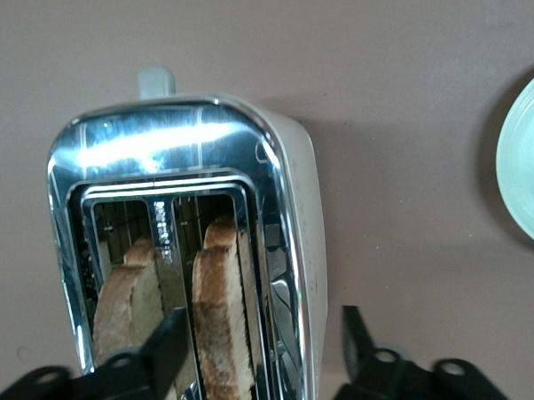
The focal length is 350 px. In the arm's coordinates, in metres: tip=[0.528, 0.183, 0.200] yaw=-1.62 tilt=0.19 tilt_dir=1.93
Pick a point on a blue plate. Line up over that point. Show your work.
Blue plate: pixel (533, 140)
Going straight down, the gripper lands at: (277, 292)
Offset right in the image ≈ 0.208 m
Offset up in the image ≈ 0.078 m
Image right, in the arm's axes = (cos(yaw), sin(yaw)) = (cos(-1.62), sin(-1.62)) = (-0.049, -0.999)
Image up, in the arm's axes = (-sin(yaw), cos(yaw)) = (0.999, -0.049)
Move = offset right · image right + offset up · image up = 0.208 · (-0.049, -0.999) + 0.078 · (0.999, -0.049) = (0.068, -0.212) m
New position = tip + move = (0.528, 0.183) + (0.068, -0.212) = (0.596, -0.029) m
Distance to move = √(0.068² + (-0.212)²) = 0.223 m
Lined up before moving (within 0.02 m)? 0.223 ≥ 0.02, so no
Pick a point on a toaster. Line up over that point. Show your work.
Toaster: pixel (153, 167)
Going straight down, the gripper lands at: (277, 292)
Offset right in the image ≈ -0.068 m
Offset up in the image ≈ 0.072 m
Image right, in the arm's axes = (cos(yaw), sin(yaw)) = (cos(-1.62), sin(-1.62)) = (-0.049, -0.999)
Image up, in the arm's axes = (-sin(yaw), cos(yaw)) = (0.999, -0.049)
Move = offset right · image right + offset up · image up = -0.068 · (-0.049, -0.999) + 0.072 · (0.999, -0.049) = (0.075, 0.064) m
New position = tip + move = (0.528, 0.183) + (0.075, 0.064) = (0.603, 0.247) m
Distance to move = √(0.075² + 0.064²) = 0.099 m
Lined up before moving (within 0.02 m)? 0.099 ≥ 0.02, so no
